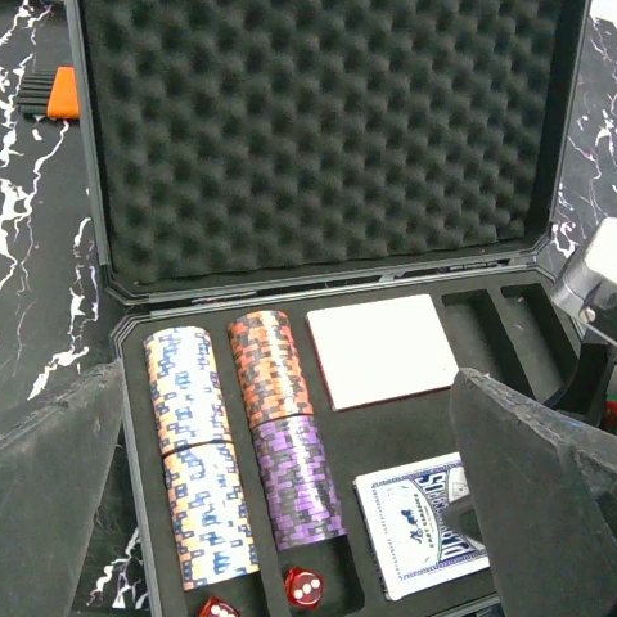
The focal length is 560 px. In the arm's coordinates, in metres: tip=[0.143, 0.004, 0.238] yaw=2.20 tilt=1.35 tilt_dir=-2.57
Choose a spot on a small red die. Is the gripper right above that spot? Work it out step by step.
Small red die: pixel (301, 581)
Where the gripper would land: (212, 481)
Gap right in the picture ≈ 0.053 m
Gap up in the picture ≈ -0.046 m
Picture right, in the arm's axes = (cos(yaw), sin(yaw)) = (cos(2.20), sin(2.20)) = (-0.589, 0.808)
Picture up, in the arm's axes = (-sin(yaw), cos(yaw)) = (-0.808, -0.589)
Move = gap right * picture right + gap up * picture up = 0.053 * (-0.589, 0.808) + (-0.046) * (-0.808, -0.589) = (0.006, 0.070) m
New position = tip + move = (0.143, 0.004) + (0.006, 0.070) = (0.149, 0.074) m
Distance to move = sqrt(0.006^2 + 0.070^2) = 0.070 m
Lined up (within 0.02 m)? 0.070 >= 0.02, so no
